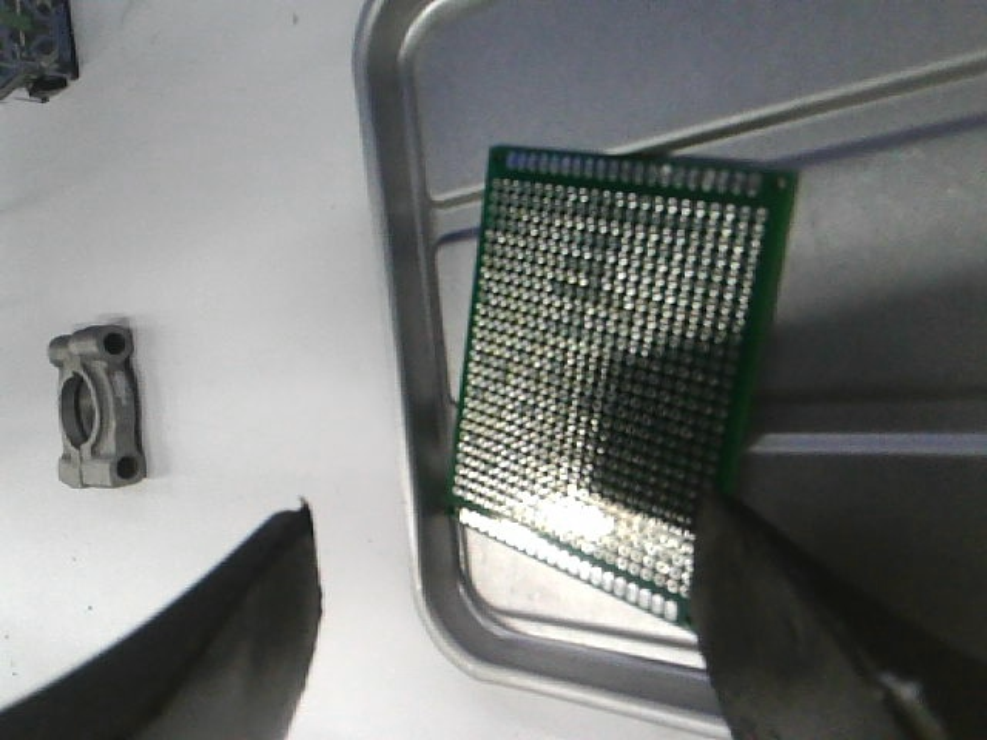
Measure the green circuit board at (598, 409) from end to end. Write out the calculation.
Real size ~ 7.9 cm
Edge pixels: (569, 572), (645, 157)
Apparent size = sqrt((645 - 569)**2 + (572 - 157)**2) = 422 px
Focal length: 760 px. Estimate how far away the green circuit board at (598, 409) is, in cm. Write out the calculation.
Distance from the camera = focal length * real size / apparent size = 760 * 7.9 / 422 = 14.2 cm
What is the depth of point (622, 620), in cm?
14.3
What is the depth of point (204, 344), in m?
0.225
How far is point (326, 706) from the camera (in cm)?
20.3
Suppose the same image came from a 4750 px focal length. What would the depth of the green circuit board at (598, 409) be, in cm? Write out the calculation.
Distance from the camera = focal length * real size / apparent size = 4750 * 7.9 / 422 = 88.9 cm
